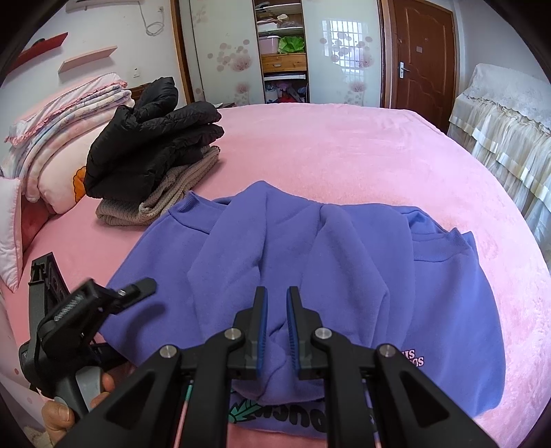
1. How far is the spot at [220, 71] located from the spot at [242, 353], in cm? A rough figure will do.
244 cm
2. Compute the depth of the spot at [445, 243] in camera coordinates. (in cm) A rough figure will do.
22 cm
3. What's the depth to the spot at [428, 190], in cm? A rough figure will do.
36 cm
